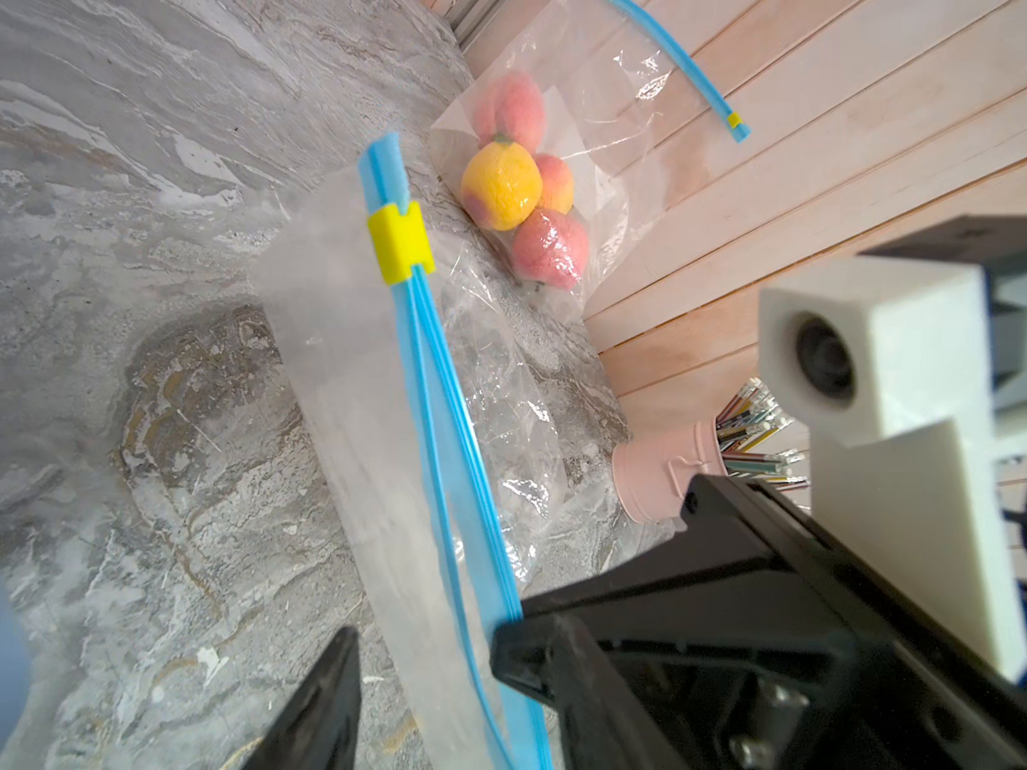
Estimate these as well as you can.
Q1. I'm wondering whether the yellow fruit located at (502, 183) is less wide than 15 centimeters.
A) Yes
B) No
A1. A) Yes

